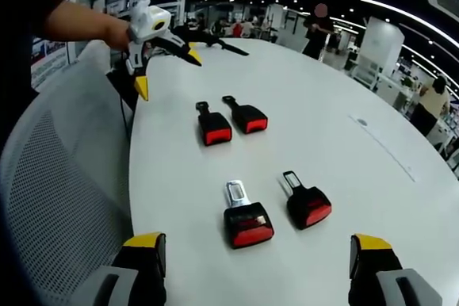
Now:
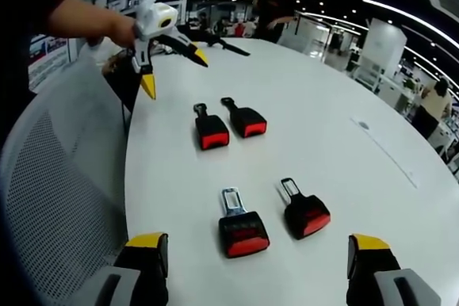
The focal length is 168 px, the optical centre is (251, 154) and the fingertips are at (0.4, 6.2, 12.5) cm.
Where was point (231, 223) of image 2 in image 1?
[236, 214]
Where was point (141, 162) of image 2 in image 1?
[145, 160]
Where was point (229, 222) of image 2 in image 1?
[234, 213]
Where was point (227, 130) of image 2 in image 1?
[229, 126]
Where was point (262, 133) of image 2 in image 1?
[263, 129]
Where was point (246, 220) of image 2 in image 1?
[250, 211]
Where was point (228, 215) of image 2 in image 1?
[233, 206]
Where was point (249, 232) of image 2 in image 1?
[254, 222]
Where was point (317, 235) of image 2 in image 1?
[319, 225]
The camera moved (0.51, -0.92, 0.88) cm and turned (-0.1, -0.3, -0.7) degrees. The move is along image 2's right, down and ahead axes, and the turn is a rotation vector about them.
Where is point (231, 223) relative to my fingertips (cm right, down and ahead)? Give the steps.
Match in image 1: (236, 214)
Lens distortion: too large to triangulate
Estimated depth ≈ 17.5 cm
Right of the camera ≈ -2.3 cm
Down from the camera ≈ 7.7 cm
Offset = (right, down, depth) − fingertips = (-2.3, 7.7, 17.5) − (0.4, 6.2, 12.5) = (-2.7, 1.5, 5.0) cm
Between the fingers? no
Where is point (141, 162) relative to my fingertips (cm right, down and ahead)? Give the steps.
Match in image 1: (145, 160)
Lens distortion: too large to triangulate
Estimated depth ≈ 24.3 cm
Right of the camera ≈ -18.9 cm
Down from the camera ≈ 1.3 cm
Offset = (right, down, depth) − fingertips = (-18.9, 1.3, 24.3) − (0.4, 6.2, 12.5) = (-19.3, -4.9, 11.8) cm
Between the fingers? no
